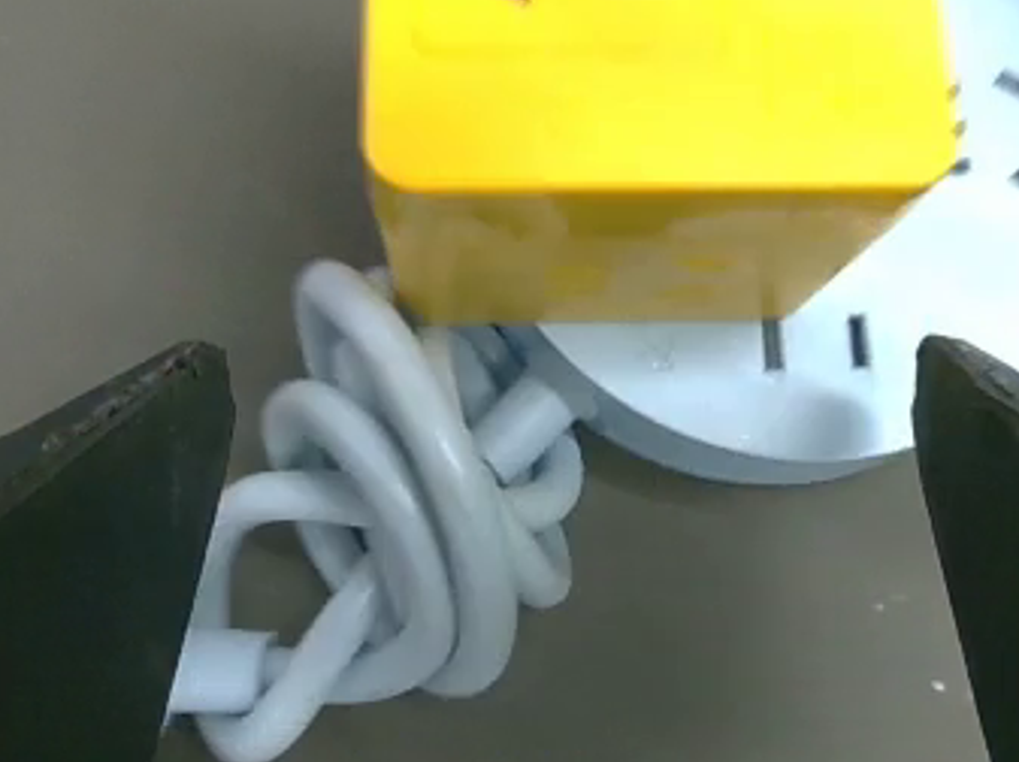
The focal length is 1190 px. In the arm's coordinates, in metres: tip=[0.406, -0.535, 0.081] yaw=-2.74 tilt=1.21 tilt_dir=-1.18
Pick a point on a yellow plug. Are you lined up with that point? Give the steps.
Yellow plug: pixel (654, 49)
Going straight down, the gripper lands at: (565, 407)
Error right in the image ≈ 0.008 m
Error up in the image ≈ 0.022 m
Image right, in the arm's axes = (cos(yaw), sin(yaw)) = (cos(-2.74), sin(-2.74)) = (-0.920, -0.391)
Image up, in the arm's axes = (-sin(yaw), cos(yaw)) = (0.391, -0.920)
Move = error right × image right + error up × image up = 0.008 × (-0.920, -0.391) + 0.022 × (0.391, -0.920) = (0.001, -0.023) m
Target = tip + move = (0.406, -0.535) + (0.001, -0.023) = (0.407, -0.558) m
Distance to move = √(0.001² + (-0.023)²) = 0.023 m
Lined up (within 0.02 m)? 0.023 ≥ 0.02, so no
